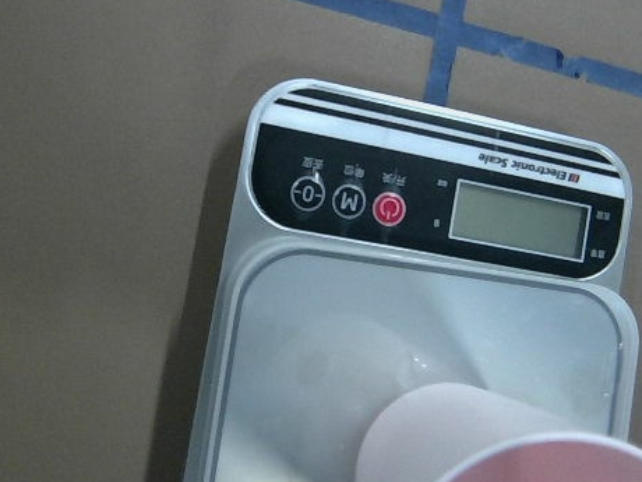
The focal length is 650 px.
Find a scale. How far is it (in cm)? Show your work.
Location: (415, 245)
Edges: (215, 305), (633, 382)
Apparent size = √((633 − 215)² + (382 − 305)²) = 425 px
Real size ≈ 15.0 cm
Distance = focal length × real size / apparent size = 650 × 15.0 / 425 = 22.9 cm
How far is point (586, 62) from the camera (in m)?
0.266
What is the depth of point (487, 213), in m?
0.233
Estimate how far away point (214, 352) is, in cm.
20.4
